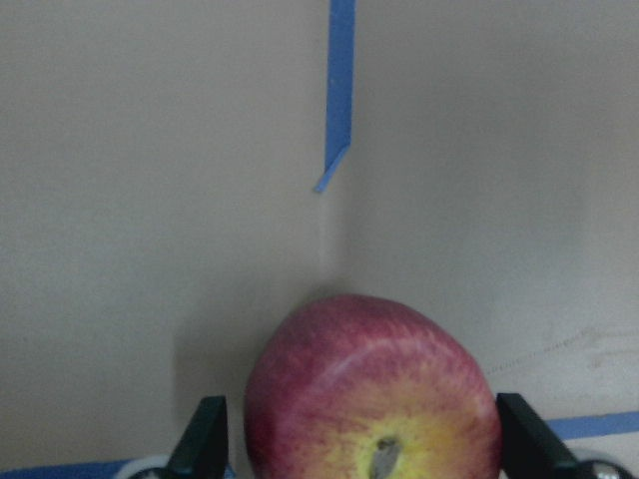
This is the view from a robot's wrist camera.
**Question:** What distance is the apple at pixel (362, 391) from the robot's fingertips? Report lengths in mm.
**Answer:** It measures 43 millimetres.

